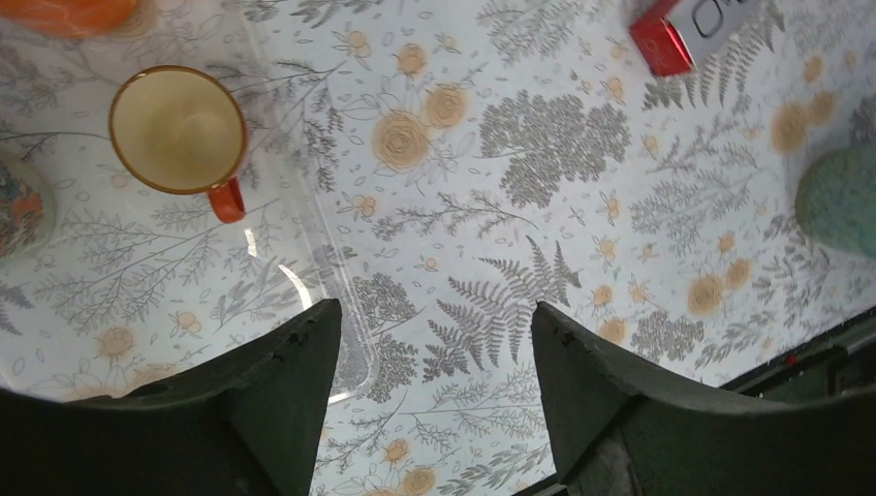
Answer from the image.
The patterned cup at pixel column 26, row 193 sits toward which compass direction, east or west, if this photo was taken with the camera level and looking south?
a. west b. east
b
After rotating the image a quarter turn to the left, would the patterned cup at pixel column 26, row 193 sit below or above the small orange-rimmed cup at pixel column 178, row 128?
a. below b. above
a
Panning which way, left or right, would be sensible if you want the small orange-rimmed cup at pixel column 178, row 128 centred in the shot?
a. left b. right
a
